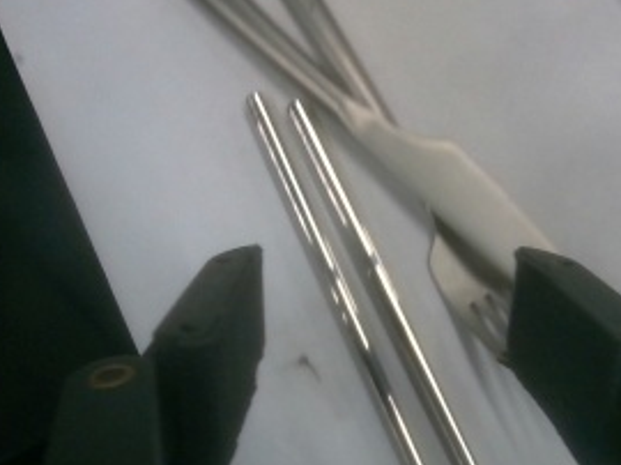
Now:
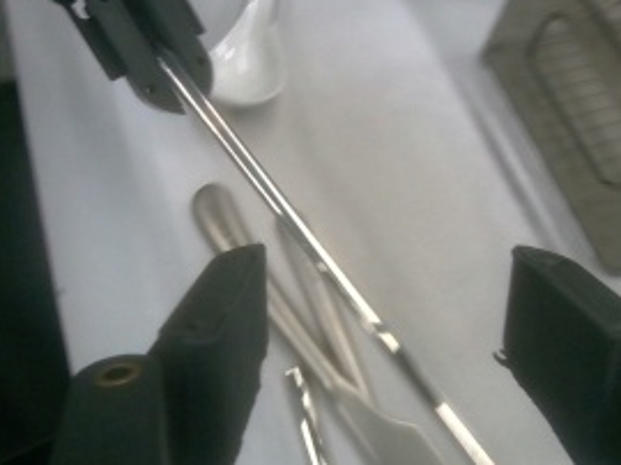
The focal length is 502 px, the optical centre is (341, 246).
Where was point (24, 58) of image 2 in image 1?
out of view
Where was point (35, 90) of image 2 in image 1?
out of view
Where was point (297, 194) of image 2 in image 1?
out of view
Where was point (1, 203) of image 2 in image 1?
out of view
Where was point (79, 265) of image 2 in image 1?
[35, 30]
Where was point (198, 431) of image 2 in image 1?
on the gripper
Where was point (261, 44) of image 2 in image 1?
out of view
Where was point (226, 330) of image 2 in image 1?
on the gripper
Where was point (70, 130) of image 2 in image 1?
out of view
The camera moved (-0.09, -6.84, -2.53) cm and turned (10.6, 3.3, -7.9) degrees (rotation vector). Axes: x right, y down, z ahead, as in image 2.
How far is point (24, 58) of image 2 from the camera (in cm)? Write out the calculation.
Same point in image 1: out of view, so can't triangulate
Estimated depth ≈ 24.9 cm
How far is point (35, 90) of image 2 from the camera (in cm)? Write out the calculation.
Same point in image 1: out of view, so can't triangulate
Estimated depth ≈ 24.3 cm
